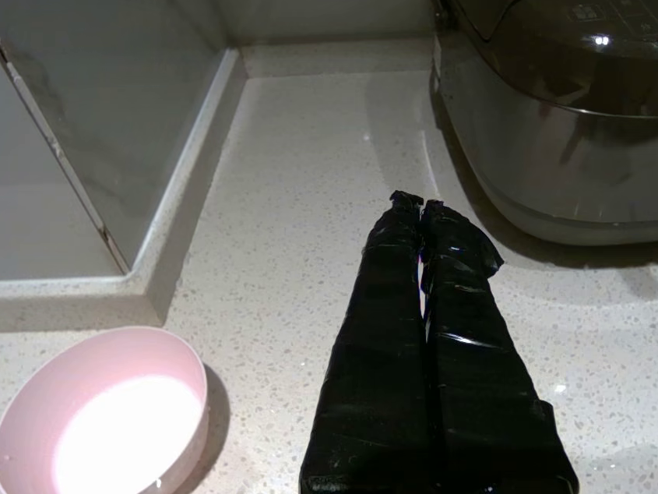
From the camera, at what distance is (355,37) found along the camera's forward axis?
622 millimetres

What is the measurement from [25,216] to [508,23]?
0.316m

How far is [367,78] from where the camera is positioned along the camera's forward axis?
0.611 meters

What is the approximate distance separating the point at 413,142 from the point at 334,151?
0.080 metres

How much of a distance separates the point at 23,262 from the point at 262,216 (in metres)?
0.188

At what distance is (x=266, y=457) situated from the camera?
1.024ft

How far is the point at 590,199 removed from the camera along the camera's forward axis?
0.337 meters

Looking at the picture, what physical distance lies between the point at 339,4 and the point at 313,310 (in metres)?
0.393

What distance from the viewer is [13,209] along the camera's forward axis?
31.2cm

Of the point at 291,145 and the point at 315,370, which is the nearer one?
the point at 315,370

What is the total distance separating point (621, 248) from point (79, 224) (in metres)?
0.392

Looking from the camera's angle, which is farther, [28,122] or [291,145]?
[291,145]

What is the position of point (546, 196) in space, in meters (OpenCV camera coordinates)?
(0.150, -0.035, 0.344)

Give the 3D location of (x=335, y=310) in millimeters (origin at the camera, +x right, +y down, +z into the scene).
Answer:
(5, 48, 383)

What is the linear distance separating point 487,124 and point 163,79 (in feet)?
0.853

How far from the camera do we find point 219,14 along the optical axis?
59.6 cm

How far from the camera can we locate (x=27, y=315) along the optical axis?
0.371 m

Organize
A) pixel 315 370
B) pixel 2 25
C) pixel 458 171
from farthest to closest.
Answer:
pixel 458 171
pixel 315 370
pixel 2 25

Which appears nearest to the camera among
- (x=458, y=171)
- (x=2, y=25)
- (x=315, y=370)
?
(x=2, y=25)

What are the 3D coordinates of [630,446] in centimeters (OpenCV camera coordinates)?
(18.2, 12.0, 29.2)

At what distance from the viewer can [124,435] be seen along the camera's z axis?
0.323 meters

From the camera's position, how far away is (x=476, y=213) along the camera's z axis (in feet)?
1.445

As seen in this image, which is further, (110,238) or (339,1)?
(339,1)
